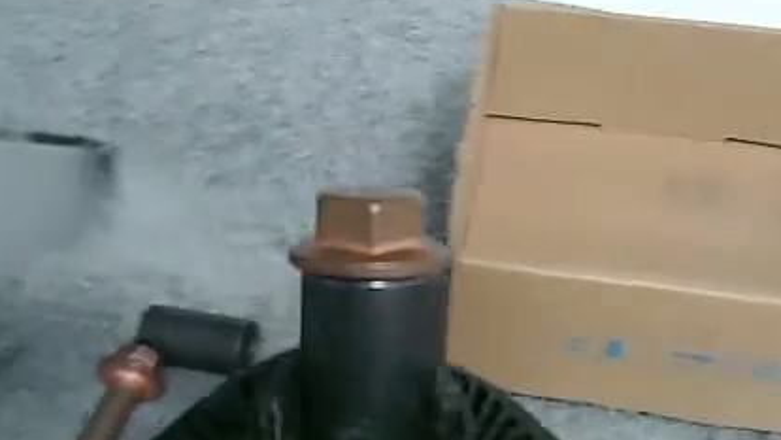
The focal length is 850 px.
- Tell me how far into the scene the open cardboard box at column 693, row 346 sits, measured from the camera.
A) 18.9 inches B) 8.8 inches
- B
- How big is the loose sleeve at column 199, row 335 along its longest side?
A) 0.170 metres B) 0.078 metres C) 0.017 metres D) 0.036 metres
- D
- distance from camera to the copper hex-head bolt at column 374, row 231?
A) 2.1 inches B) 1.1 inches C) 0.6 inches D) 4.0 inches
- D
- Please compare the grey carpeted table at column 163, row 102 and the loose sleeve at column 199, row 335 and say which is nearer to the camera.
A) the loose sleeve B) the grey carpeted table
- A
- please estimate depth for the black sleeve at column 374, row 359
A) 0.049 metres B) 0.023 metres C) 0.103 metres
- C
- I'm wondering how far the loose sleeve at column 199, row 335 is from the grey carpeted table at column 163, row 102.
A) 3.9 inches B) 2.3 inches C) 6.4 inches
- C
